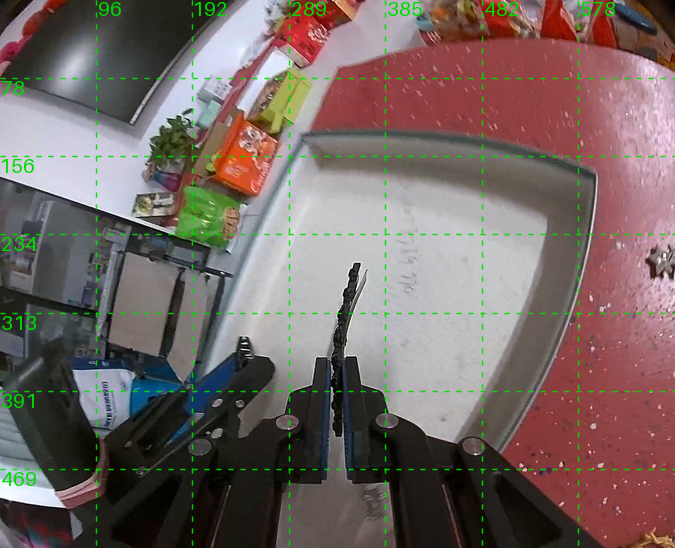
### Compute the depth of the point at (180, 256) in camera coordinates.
127.0 centimeters

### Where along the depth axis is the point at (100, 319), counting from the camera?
88.7 centimeters

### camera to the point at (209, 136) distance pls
123.2 centimeters

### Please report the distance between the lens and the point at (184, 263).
107.2 centimeters

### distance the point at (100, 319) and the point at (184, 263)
47.4 centimeters

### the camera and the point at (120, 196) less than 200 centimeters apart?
Yes

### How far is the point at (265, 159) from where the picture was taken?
133.1 centimeters

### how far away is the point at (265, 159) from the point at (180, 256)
65.2 centimeters

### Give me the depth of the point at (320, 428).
7.1 centimeters

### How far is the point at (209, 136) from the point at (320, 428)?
153.2 centimeters

